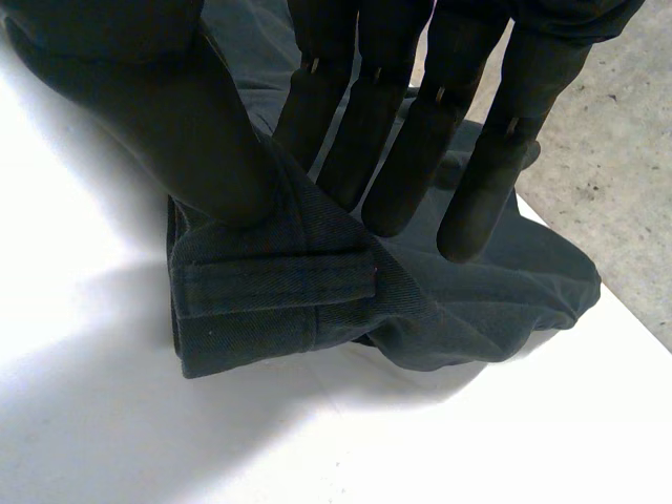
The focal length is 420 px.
Estimate the distance from the camera to pixel 614,223. (Unit: millimetres) Tell me briefly. Answer: Around 553mm.
Guess how far pixel 617,111 is from the lens. (Unit: millimetres) Tell me briefly. Answer: About 531mm from the camera.
Compared with pixel 51,247, is pixel 375,98 farther from the camera? Answer: no
How far does pixel 281,377 lie from the point of view of this shot in millimetres? Answer in a sentence. Answer: The depth is 169mm.
What depth would a depth sensor at the camera report for pixel 210,477 in millimetres? Tell me briefly. Answer: Somewhere near 135mm.
